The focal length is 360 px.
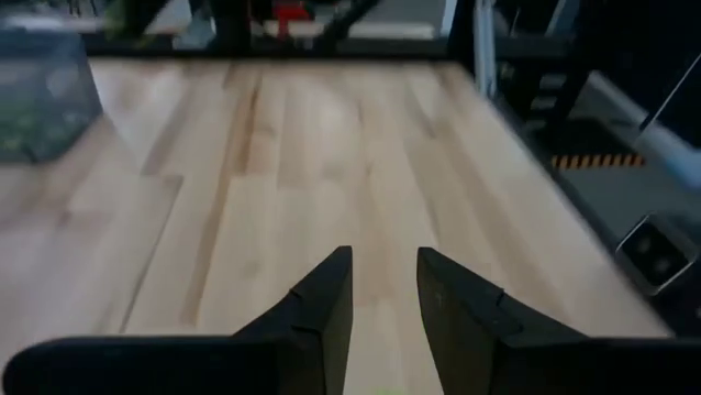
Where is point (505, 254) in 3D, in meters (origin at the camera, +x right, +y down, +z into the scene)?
(0.126, 0.046, 0.285)

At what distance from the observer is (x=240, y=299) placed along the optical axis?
0.244m

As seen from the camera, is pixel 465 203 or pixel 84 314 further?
pixel 465 203

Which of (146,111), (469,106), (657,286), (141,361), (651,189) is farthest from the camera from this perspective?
(651,189)

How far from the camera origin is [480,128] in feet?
1.413

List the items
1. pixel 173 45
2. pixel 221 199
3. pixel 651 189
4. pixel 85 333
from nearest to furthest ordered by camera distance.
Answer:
pixel 85 333
pixel 221 199
pixel 173 45
pixel 651 189

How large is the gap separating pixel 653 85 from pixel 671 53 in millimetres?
187

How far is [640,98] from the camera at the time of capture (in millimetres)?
2282

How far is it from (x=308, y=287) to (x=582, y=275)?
0.275 meters

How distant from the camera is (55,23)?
1.939 feet

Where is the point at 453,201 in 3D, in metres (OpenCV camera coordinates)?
(0.095, 0.004, 0.329)

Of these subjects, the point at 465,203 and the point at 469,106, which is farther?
the point at 469,106

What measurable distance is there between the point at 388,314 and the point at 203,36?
1.687ft

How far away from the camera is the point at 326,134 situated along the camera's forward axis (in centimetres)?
40.5

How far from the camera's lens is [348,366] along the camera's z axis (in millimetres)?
214

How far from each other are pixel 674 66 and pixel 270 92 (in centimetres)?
263.8

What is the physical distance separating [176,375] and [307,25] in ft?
2.123

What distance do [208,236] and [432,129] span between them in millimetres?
276

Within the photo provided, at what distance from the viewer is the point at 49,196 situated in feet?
1.022

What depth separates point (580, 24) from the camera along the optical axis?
1.932 feet

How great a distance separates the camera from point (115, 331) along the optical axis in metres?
0.224

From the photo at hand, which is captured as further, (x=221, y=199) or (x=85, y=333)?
(x=221, y=199)

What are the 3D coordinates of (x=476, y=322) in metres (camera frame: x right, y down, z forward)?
(0.023, 0.023, 0.065)
